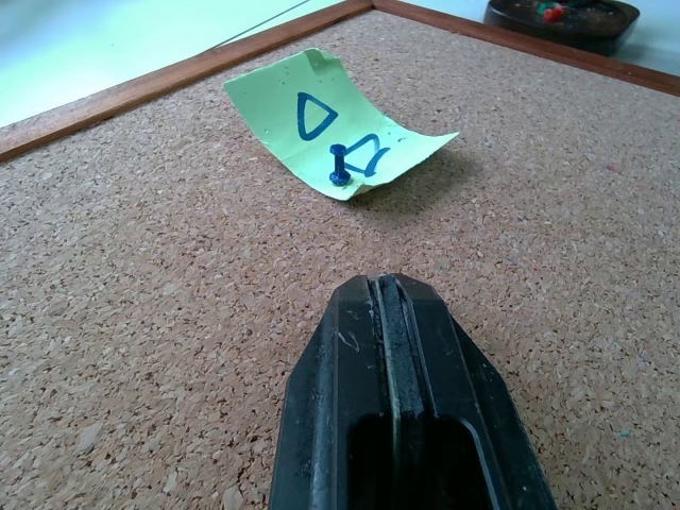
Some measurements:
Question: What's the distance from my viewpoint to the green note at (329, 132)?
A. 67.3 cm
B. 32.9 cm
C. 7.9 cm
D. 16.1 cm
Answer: D.

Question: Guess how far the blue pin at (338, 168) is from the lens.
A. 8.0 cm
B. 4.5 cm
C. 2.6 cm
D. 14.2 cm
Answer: D.

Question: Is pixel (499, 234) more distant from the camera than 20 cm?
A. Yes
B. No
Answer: B.

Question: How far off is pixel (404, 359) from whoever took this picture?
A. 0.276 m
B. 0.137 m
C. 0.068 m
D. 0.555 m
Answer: C.

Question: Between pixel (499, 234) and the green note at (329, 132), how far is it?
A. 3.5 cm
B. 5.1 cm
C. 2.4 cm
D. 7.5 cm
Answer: D.

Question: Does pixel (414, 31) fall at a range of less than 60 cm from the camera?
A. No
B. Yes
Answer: B.

